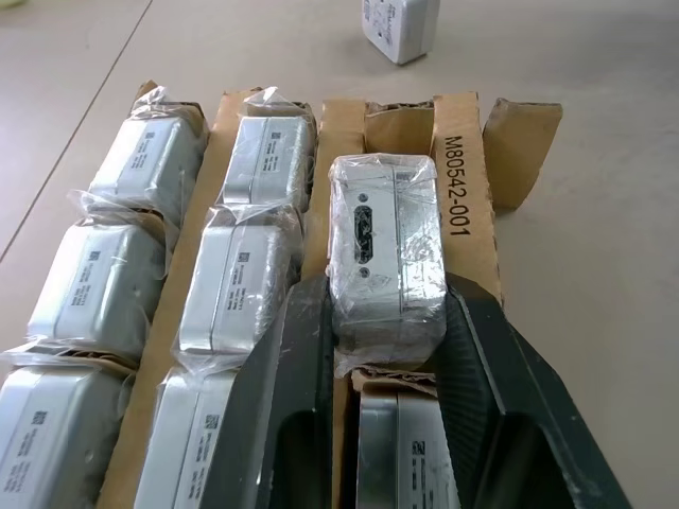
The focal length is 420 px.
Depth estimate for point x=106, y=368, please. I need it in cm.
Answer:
approx. 11.2 centimetres
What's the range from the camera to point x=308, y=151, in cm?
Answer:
approx. 14.8 centimetres
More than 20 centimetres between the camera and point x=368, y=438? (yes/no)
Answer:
no
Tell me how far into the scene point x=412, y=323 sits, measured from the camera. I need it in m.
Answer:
approx. 0.082 metres
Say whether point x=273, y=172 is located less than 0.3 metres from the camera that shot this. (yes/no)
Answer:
yes
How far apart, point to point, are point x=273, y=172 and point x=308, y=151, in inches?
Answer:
approx. 0.7 inches
